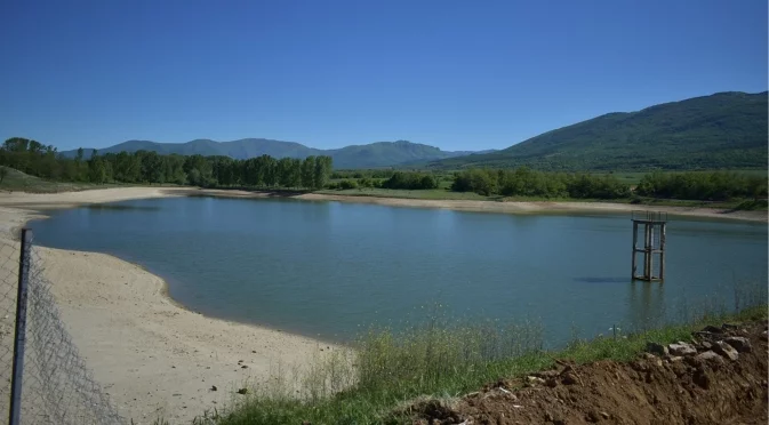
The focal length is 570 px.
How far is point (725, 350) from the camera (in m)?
6.932
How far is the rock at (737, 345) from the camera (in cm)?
713.3
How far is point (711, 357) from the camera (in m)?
6.676
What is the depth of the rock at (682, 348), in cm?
705.5
